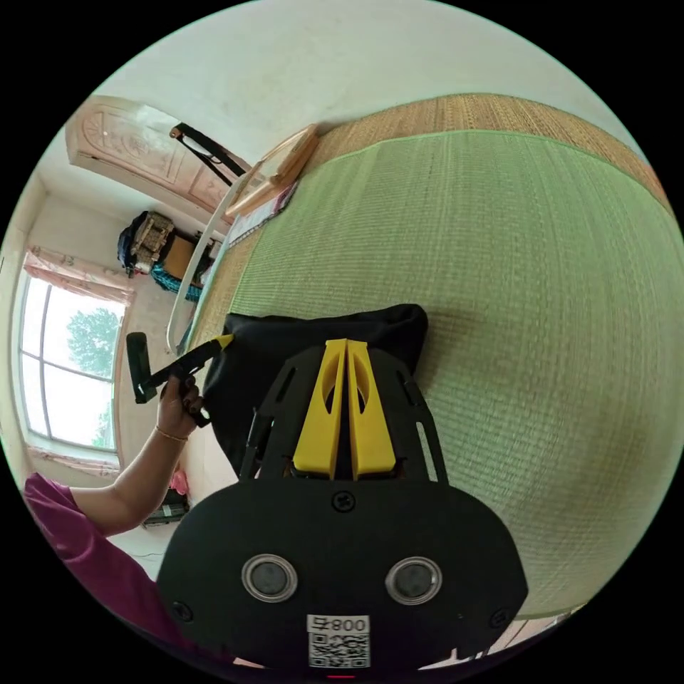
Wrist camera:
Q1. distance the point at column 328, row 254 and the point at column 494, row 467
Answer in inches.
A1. 16.9

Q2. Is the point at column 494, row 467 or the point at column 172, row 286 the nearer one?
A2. point at column 494, row 467

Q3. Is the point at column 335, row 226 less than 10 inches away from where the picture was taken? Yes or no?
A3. No.

